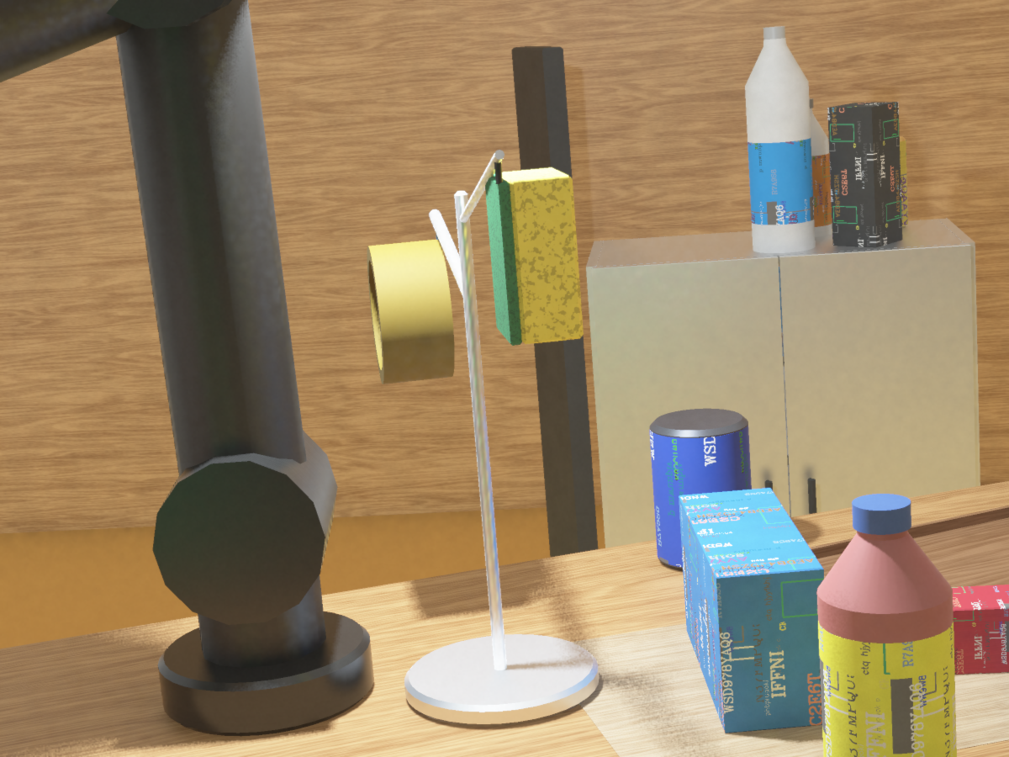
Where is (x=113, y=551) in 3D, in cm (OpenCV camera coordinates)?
(-86.0, 37.9, 385.4)

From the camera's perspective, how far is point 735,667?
101.9cm

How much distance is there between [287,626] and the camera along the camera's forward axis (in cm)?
109.8

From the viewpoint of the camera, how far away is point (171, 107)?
3.356 ft

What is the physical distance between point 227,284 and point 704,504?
34.2 centimetres

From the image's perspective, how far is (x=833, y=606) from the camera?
906mm

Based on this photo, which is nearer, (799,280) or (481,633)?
(481,633)

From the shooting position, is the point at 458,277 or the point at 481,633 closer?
the point at 458,277

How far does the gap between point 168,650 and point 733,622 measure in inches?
14.69

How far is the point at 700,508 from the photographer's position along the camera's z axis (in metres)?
1.140

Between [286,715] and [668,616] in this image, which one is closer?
[286,715]

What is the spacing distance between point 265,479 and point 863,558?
0.363 metres

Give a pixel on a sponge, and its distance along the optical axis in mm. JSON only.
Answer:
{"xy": [534, 256], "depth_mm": 904}

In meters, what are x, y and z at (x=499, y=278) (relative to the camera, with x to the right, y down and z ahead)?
(-0.002, -0.053, 0.928)

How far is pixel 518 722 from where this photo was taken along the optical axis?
106.1 centimetres

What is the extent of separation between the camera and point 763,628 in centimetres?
101.5

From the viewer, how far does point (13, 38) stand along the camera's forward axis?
3.162ft

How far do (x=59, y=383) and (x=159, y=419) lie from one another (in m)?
0.241
